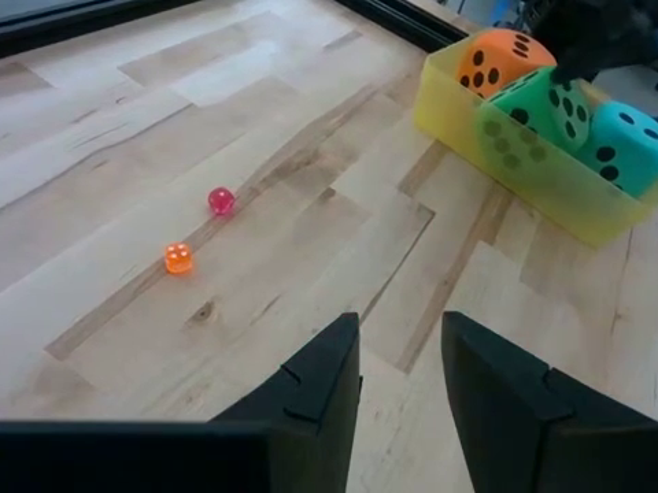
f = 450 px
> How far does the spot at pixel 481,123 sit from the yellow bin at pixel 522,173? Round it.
0.06 m
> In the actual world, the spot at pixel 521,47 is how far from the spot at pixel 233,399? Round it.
0.41 m
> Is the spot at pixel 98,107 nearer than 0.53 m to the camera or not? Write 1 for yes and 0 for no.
1
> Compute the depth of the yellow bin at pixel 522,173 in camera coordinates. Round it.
0.42 m
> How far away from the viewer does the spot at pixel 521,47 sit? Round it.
0.42 m
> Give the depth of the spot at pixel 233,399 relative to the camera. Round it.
0.25 m
